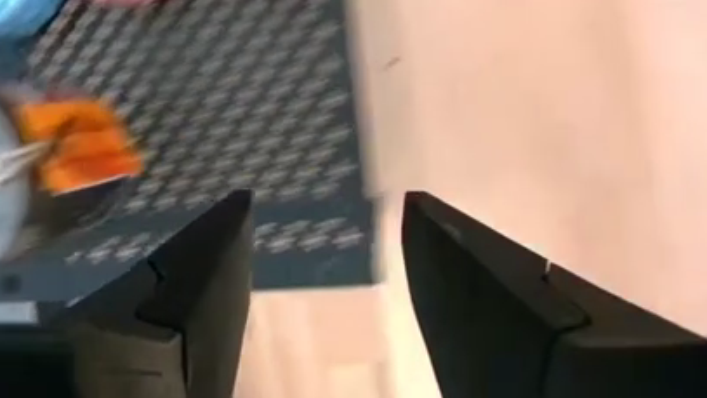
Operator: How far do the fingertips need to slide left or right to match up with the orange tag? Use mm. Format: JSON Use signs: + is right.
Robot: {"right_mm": -87}
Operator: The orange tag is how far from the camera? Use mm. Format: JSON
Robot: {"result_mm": 237}
